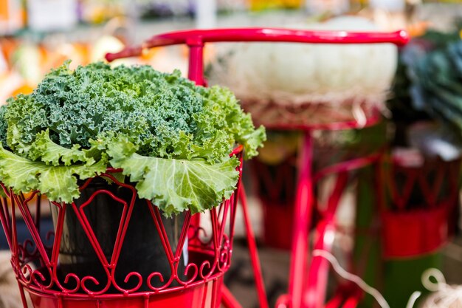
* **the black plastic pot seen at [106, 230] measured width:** 16.1 cm
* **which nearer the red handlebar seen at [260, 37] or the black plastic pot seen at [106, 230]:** The black plastic pot
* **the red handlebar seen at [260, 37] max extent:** 43.3 cm
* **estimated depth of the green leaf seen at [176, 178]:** 91.9 cm
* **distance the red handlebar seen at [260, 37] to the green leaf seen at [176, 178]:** 34.7 cm
